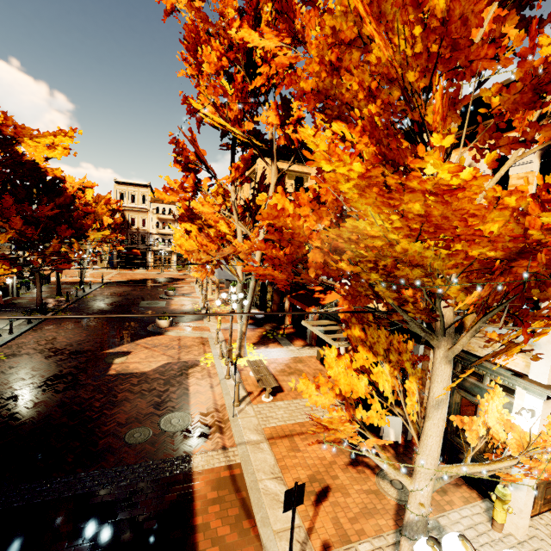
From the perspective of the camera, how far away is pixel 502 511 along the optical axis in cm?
581

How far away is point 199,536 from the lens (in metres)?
5.52

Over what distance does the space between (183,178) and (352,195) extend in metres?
13.8

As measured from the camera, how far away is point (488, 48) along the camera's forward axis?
218 centimetres

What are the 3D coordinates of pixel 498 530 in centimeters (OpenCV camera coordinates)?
(475, 543, 586)

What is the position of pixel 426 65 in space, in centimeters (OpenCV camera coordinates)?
(142, -197, 259)

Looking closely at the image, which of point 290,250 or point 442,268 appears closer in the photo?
point 442,268

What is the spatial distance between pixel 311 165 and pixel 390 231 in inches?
42.9

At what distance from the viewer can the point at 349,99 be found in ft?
11.5

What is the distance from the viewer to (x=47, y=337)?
1512 centimetres

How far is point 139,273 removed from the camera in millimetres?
42500

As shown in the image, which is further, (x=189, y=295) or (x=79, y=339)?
(x=189, y=295)

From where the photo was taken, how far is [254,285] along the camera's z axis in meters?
13.0

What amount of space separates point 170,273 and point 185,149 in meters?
33.9

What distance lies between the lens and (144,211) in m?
46.4

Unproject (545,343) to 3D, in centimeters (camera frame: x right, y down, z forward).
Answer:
(535, 136, 546)

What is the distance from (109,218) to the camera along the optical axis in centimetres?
2812

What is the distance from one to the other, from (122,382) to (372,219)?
12.0 meters

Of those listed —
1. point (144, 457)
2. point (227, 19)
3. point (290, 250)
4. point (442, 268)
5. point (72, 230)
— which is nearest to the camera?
point (442, 268)

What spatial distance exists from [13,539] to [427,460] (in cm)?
766

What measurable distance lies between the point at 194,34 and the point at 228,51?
1962 mm

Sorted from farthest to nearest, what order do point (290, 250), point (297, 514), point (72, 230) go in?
point (72, 230) > point (297, 514) > point (290, 250)

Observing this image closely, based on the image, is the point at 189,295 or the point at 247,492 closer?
the point at 247,492
